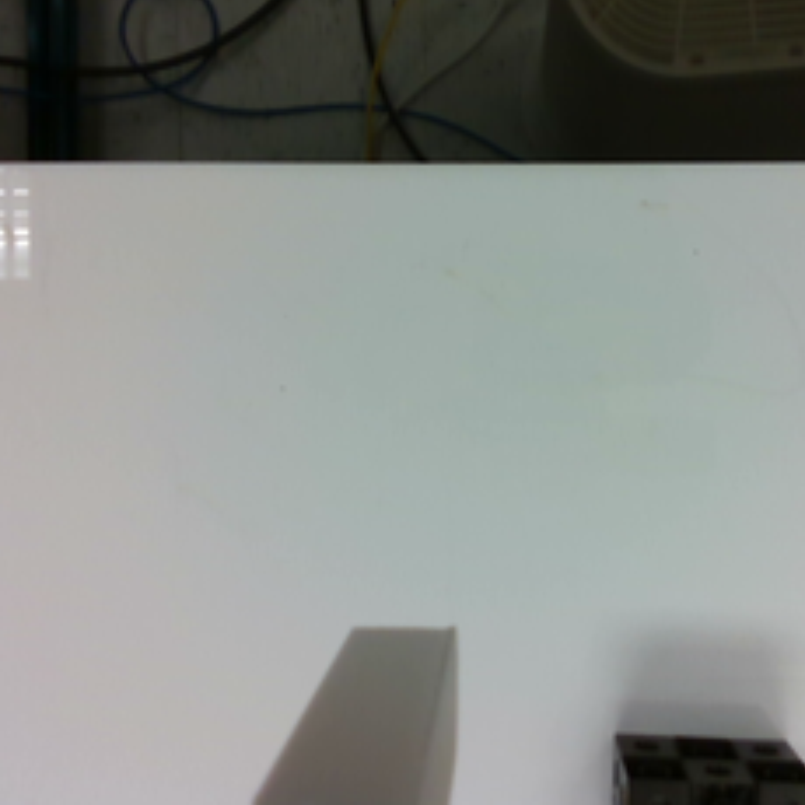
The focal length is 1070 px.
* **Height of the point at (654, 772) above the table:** 3cm
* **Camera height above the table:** 35cm
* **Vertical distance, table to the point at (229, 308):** 0cm
